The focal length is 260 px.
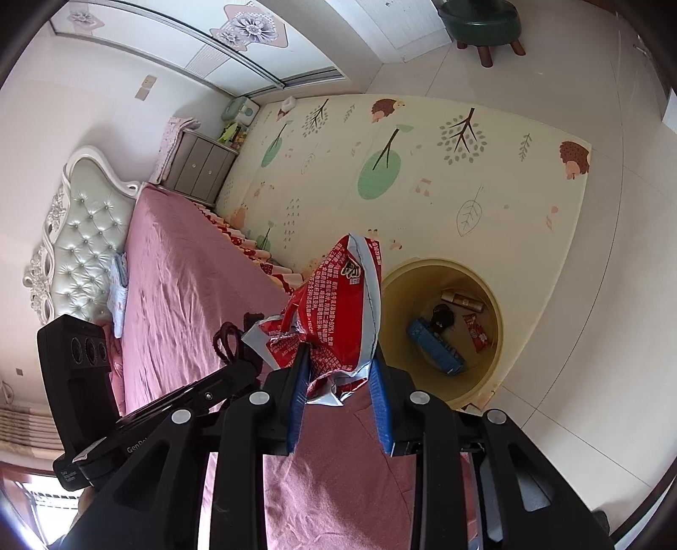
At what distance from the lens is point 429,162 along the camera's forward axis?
2.475 feet

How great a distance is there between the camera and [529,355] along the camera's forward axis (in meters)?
0.527

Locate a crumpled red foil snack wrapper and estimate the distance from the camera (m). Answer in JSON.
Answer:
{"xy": [339, 313], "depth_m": 0.105}

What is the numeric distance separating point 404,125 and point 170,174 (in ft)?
4.617

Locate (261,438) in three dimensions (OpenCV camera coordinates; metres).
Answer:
(-0.023, 0.047, 0.066)

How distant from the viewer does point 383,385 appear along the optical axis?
8.7cm

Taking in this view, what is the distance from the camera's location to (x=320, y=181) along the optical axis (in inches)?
40.87

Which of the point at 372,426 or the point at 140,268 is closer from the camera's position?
the point at 372,426

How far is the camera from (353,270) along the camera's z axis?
0.357 ft

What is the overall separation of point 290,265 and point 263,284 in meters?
0.422

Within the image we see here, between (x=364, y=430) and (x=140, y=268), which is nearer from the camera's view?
(x=364, y=430)

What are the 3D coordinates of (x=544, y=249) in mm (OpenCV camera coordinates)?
(552, -93, 523)

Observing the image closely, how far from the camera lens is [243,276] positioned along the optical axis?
64.2 centimetres

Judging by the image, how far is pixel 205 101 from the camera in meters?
1.434

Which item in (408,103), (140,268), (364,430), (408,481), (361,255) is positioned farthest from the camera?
(140,268)

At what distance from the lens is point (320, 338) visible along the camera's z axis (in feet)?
0.342

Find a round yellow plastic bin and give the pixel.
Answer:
(494, 314)

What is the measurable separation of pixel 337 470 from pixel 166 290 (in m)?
0.632

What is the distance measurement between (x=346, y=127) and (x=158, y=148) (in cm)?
146.3
